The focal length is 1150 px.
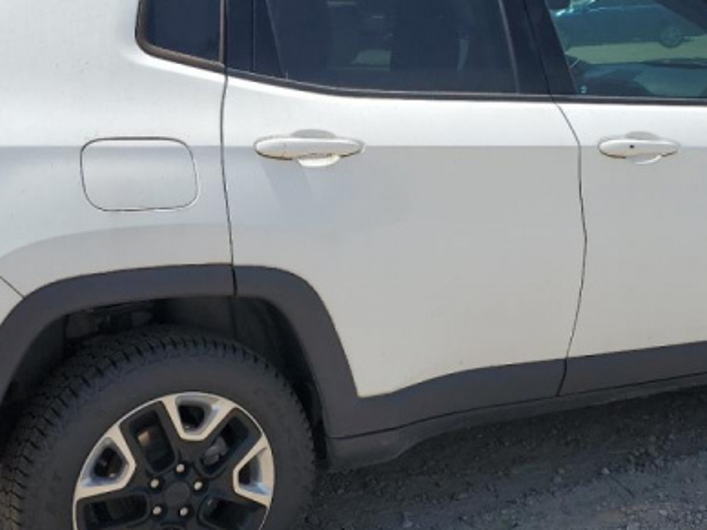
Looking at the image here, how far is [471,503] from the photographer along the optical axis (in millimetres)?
3880

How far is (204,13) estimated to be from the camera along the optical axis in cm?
305

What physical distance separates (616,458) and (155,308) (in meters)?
1.95

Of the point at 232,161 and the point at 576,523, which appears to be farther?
the point at 576,523

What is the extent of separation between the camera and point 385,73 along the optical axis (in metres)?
3.26

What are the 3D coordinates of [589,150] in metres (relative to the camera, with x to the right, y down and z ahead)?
(0.70, -0.34, 3.42)

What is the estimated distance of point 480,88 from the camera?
3371 millimetres

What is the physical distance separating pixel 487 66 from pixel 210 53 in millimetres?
865

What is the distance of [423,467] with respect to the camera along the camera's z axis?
4159 millimetres

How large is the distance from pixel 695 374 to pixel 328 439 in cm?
133

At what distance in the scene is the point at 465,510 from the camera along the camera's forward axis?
3830 millimetres

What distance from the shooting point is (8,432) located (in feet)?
9.84

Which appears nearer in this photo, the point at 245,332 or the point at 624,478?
the point at 245,332

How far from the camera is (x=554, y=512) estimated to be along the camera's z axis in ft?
12.5

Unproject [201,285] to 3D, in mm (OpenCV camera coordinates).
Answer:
(-385, 51, 2920)

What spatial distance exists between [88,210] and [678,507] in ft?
7.31

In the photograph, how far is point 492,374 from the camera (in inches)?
135

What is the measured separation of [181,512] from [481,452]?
1.54 m

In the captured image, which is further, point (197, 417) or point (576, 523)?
point (576, 523)

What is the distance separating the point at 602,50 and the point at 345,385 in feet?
4.52

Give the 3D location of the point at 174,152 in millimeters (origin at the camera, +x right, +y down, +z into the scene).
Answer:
(-447, -282, 2873)
